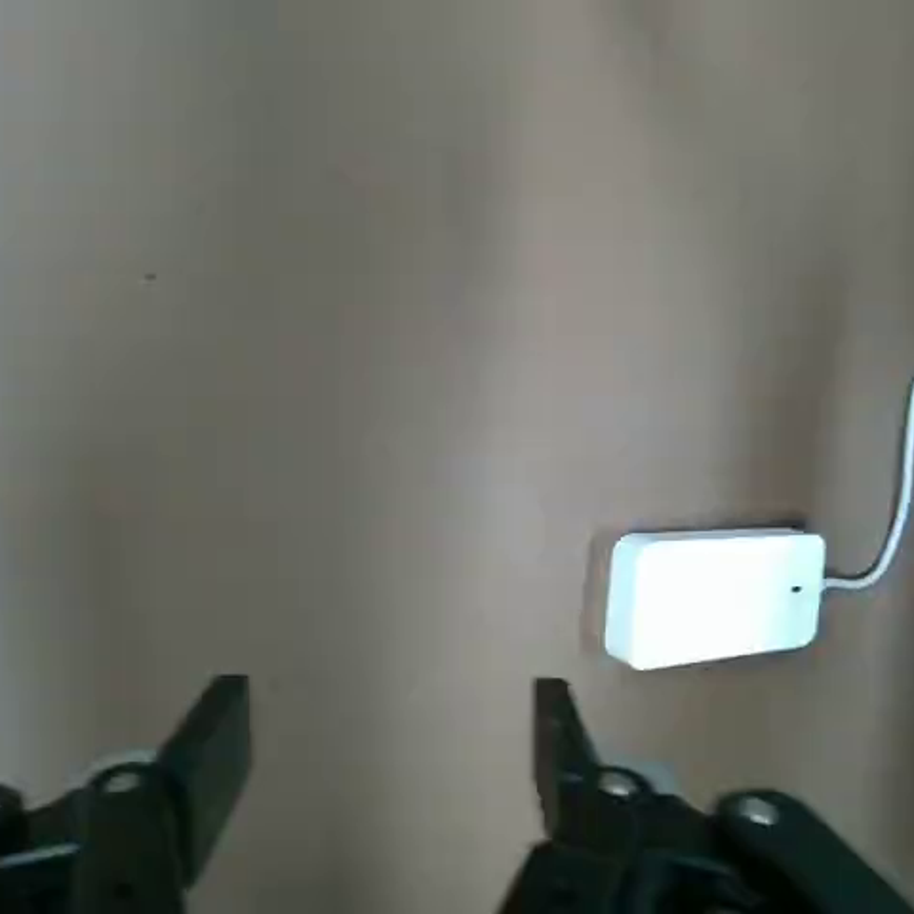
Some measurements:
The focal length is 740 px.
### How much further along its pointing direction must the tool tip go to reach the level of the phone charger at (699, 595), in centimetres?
33.9 centimetres

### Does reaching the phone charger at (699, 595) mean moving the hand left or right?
right

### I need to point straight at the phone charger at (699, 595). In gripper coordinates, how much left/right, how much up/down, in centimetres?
18.2 centimetres right, 7.9 centimetres down

